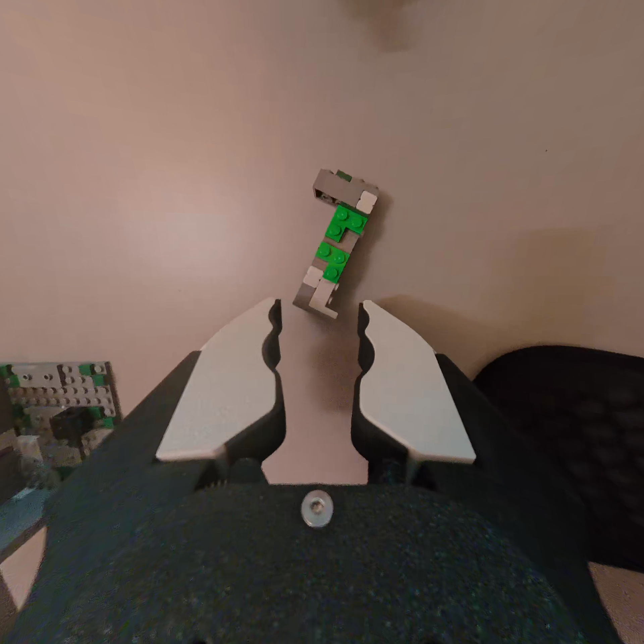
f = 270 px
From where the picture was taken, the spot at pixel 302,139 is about 0.147 m away.
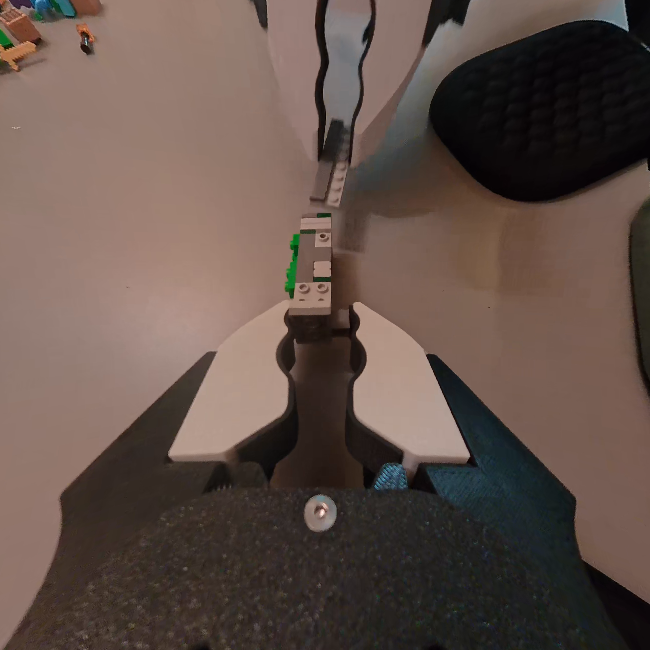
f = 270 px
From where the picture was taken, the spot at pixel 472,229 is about 0.181 m away.
